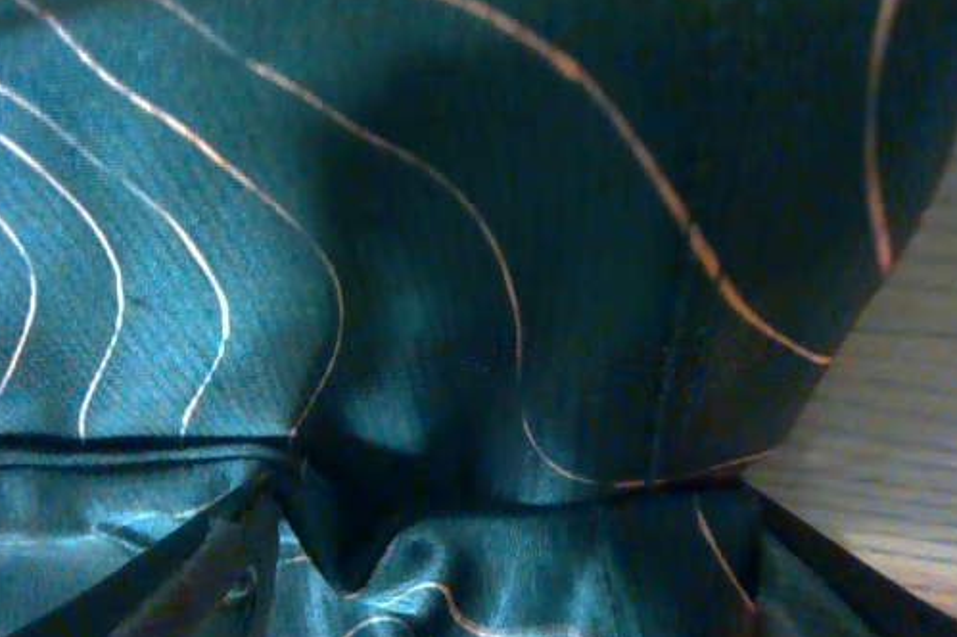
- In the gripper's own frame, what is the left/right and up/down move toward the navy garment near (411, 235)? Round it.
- 0 inches to the left / 2 inches up
